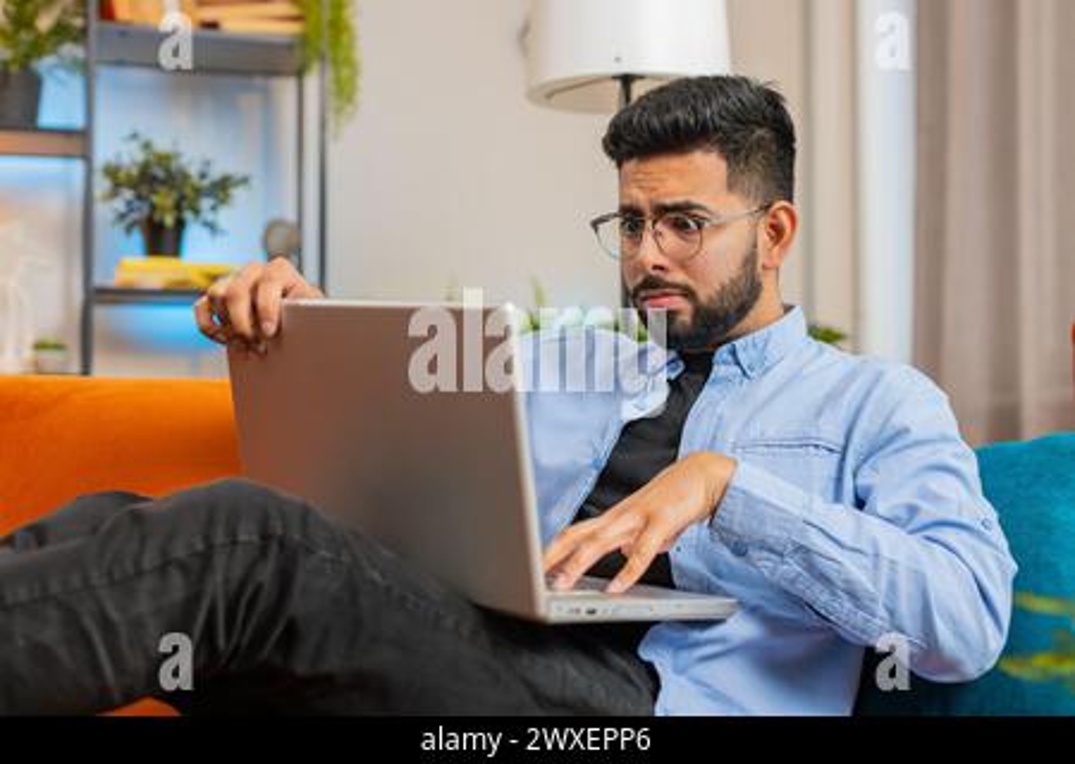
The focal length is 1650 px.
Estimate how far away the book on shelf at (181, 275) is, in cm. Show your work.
Endpoints: (116, 265), (232, 270)
Actual size ≈ 25.3 cm
Apparent size = √((232 - 116)² + (270 - 265)²) = 116 px
Distance from the camera = focal length · actual size / apparent size = 1650 · 25.3 / 116 = 359.9 cm
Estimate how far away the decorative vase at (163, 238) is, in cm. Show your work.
Endpoints: (140, 231), (185, 231)
Actual size ≈ 9.9 cm
Apparent size = 185 - 140 = 45 px
Distance from the camera = focal length · actual size / apparent size = 1650 · 9.9 / 45 = 363.0 cm
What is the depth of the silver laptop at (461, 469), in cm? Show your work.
Endpoints: (231, 348), (728, 615)
Actual size ≈ 42.1 cm
Apparent size = √((728 - 231)² + (615 - 348)²) = 564 px
Distance from the camera = focal length · actual size / apparent size = 1650 · 42.1 / 564 = 123.2 cm
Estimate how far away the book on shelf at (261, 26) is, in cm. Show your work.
Endpoints: (219, 24), (301, 28)
Actual size ≈ 18.2 cm
Apparent size = √((301 - 219)² + (28 - 24)²) = 82 px
Distance from the camera = focal length · actual size / apparent size = 1650 · 18.2 / 82 = 366.2 cm
